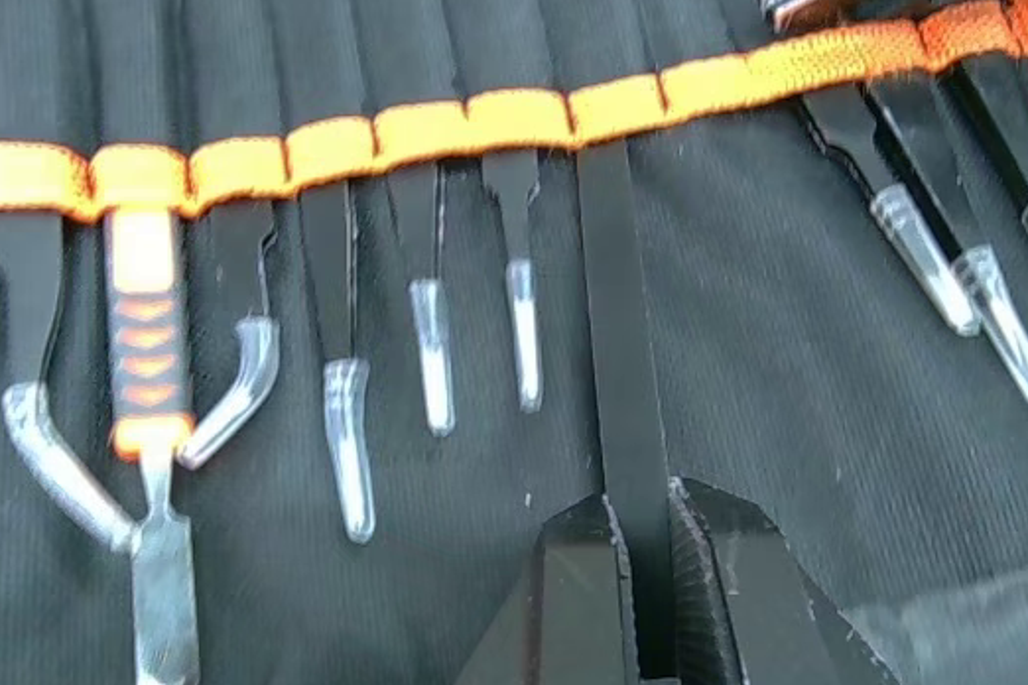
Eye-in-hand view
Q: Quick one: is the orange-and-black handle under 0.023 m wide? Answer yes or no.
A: yes
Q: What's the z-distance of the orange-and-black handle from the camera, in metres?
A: 0.122 m
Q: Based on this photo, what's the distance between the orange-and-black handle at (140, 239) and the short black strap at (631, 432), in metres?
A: 0.083 m
